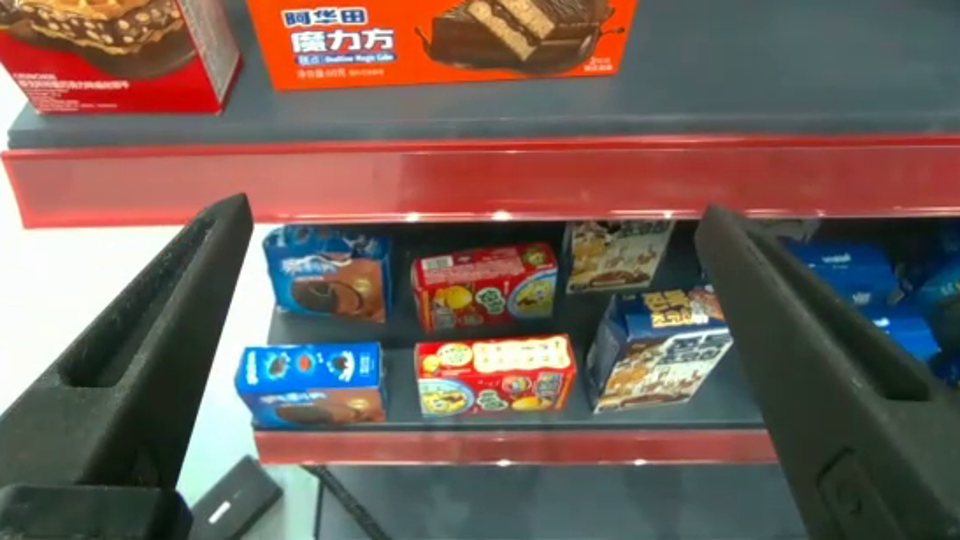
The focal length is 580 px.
Prompt: Is the red shelf lip a place that the red box at pixel column 481, row 376 reaches by moving closer to the camera or farther from the camera?
Response: closer

Prompt: Compared with the orange box at pixel column 441, row 6, is the red shelf lip further right or left in the photo?
Response: right

Prompt: Is the waffle box at pixel column 90, row 6 positioned on the right or on the left of the red box at pixel column 481, row 376, as seen in the image?
Response: left

Prompt: The orange box at pixel column 441, row 6 doesn't move. Which direction in the frame, up or down, does the red shelf lip have to travel to reach it?
Response: up

Prompt: The waffle box at pixel column 90, row 6 is the goal; which way does the red box at pixel column 481, row 376 move relative to the camera: farther or closer?
Response: closer

Prompt: If the gripper picked up the red box at pixel column 481, row 376, would it bring it closer to the camera or farther from the camera to place it at the orange box at pixel column 441, row 6?
Response: closer

Prompt: vertically in the picture, does the red box at pixel column 481, row 376 go down or up to reach the orange box at pixel column 441, row 6?
Response: up

